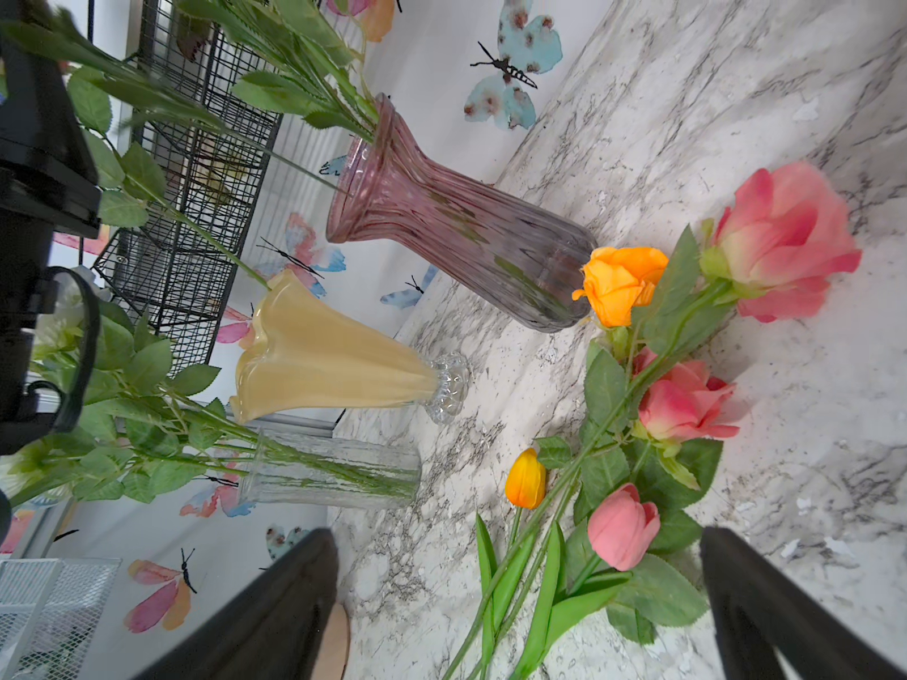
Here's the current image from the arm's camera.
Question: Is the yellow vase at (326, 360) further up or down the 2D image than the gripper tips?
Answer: The yellow vase at (326, 360) is further up in the 2D image.

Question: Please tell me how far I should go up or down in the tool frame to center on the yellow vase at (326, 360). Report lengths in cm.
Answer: Move 9.4 cm down.

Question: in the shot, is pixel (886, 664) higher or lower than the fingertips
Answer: Pixel (886, 664) is lower in the shot.

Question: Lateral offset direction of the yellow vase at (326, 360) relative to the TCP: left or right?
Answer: The answer is left.

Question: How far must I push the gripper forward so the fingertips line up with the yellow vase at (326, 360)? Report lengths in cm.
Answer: Approx. 25.5 cm.

